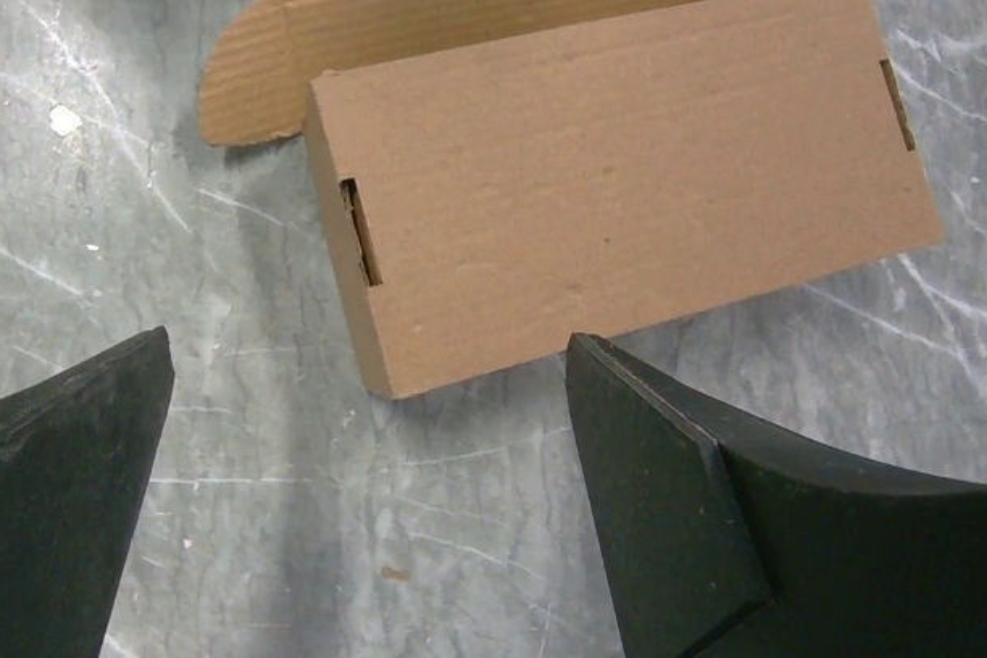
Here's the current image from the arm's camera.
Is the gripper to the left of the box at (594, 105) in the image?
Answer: yes
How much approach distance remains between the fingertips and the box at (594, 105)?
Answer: roughly 3.4 in
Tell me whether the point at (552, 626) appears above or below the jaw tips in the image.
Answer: below
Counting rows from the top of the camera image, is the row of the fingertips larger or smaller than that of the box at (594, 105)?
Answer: larger
